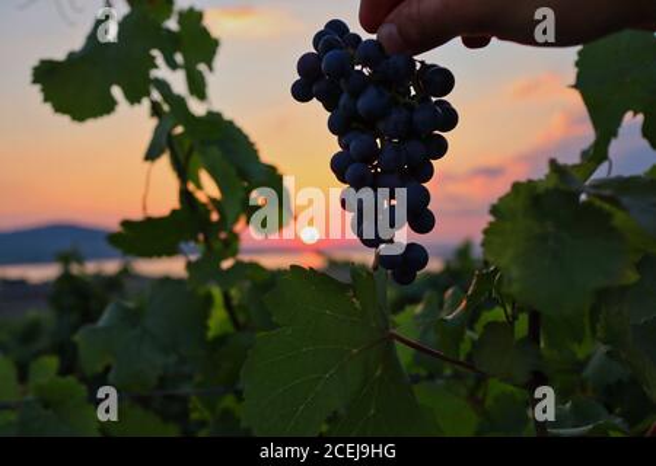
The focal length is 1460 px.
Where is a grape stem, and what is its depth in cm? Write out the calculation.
Position in the image: (436, 354)
Endpoints: (389, 334), (489, 376)
Size in pixels = √((489 - 389)² + (376 - 334)²) = 108 px
True size ≈ 5.4 cm
Depth = focal length × true size / size in pixels = 1460 × 5.4 / 108 = 73.0 cm
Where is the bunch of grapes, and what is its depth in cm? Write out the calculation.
Position in the image: (382, 127)
Endpoints: (341, 22), (426, 264)
Size in pixels = √((426 - 341)² + (264 - 22)²) = 256 px
True size ≈ 12.6 cm
Depth = focal length × true size / size in pixels = 1460 × 12.6 / 256 = 71.9 cm
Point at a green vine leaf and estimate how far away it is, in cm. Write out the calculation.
Position in the image: (328, 363)
Endpoints: (271, 291), (384, 434)
Size in pixels = √((384 - 271)² + (434 - 291)²) = 182 px
True size ≈ 9.2 cm
Depth = focal length × true size / size in pixels = 1460 × 9.2 / 182 = 73.8 cm
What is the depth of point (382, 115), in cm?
70.2
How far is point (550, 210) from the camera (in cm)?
60.5
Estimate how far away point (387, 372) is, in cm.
74.5
